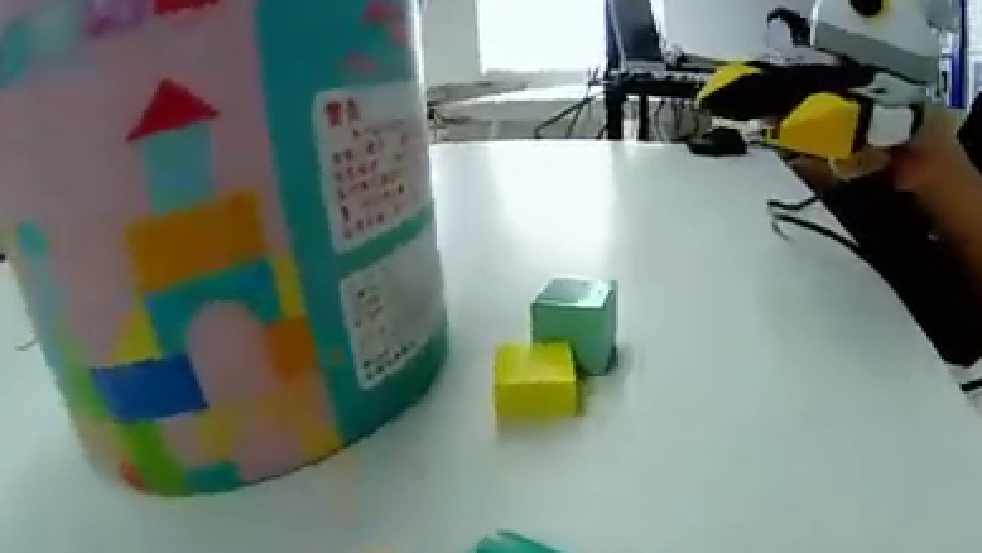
To bring the small yellow block at 536,380 over to the teal-and-pink toy bucket at 193,26, does the robot need to move it down or up in the image?
=> up
Is the small yellow block at 536,380 broader than 0.04m?
=> no
Moving the green block at 574,311 toward the teal-and-pink toy bucket at 193,26: is that a move to the left or to the right in this view?
=> left
Is the small yellow block at 536,380 at a larger or smaller distance from the camera than the teal-and-pink toy bucket at 193,26? Say farther or closer.
=> farther
Seen from the wrist camera, is moving the teal-and-pink toy bucket at 193,26 toward the small yellow block at 536,380 a move to the right or to the left?
=> right
Thinking about the teal-and-pink toy bucket at 193,26, would the green block at 574,311 need to go farther away from the camera or closer to the camera to end up in the same spot?
=> closer
